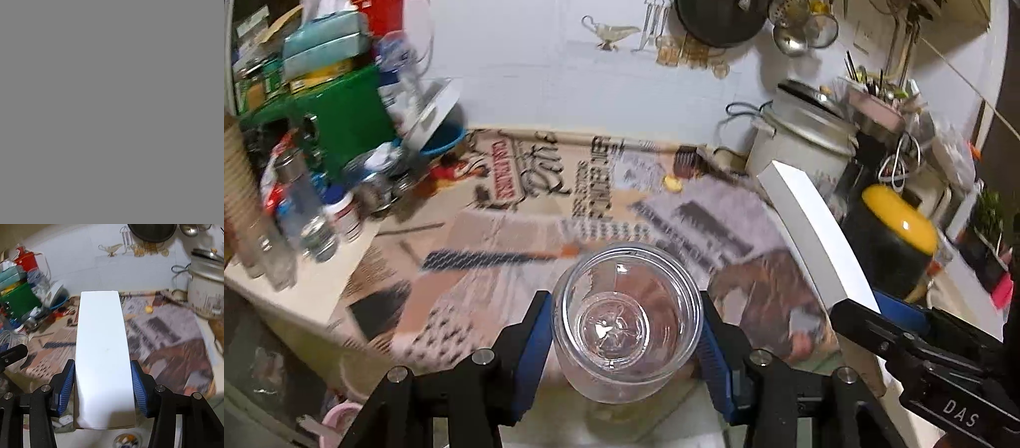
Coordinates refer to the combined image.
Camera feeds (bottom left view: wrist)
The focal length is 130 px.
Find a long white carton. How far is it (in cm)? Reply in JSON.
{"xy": [103, 352], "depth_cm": 11.8}
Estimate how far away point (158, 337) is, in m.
0.447
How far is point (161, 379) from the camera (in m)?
0.319
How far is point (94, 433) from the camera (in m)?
0.814
